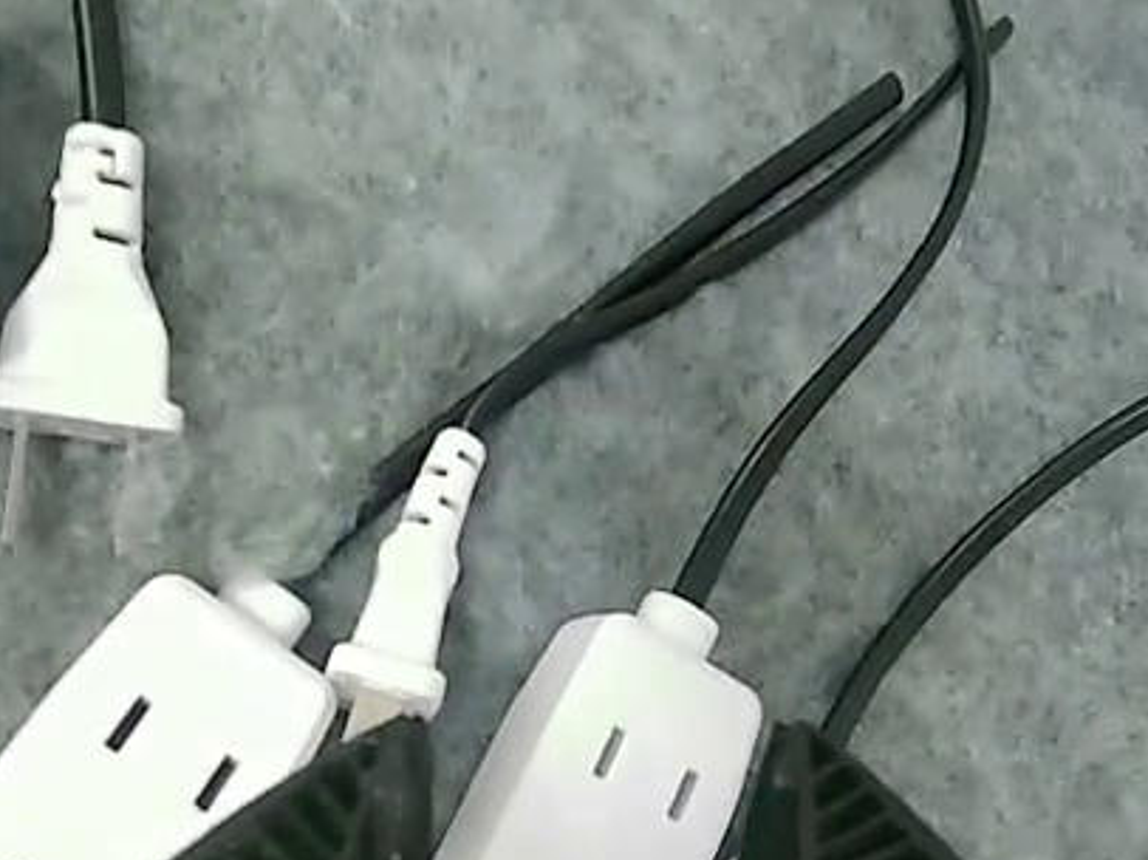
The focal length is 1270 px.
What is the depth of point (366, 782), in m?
0.117
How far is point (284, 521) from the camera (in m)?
0.165
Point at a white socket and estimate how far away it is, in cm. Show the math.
Position in the image: (598, 827)
Edge pixels: (493, 742), (713, 852)
Span in the image = sqrt((713 - 493)**2 + (852 - 742)**2) = 246 px
Physical span ~ 3.2 cm
Depth = focal length * physical span / span in the image = 1270 * 3.2 / 246 = 16.5 cm
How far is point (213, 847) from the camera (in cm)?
10.6
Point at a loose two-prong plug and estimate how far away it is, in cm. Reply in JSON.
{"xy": [77, 329], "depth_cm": 14.7}
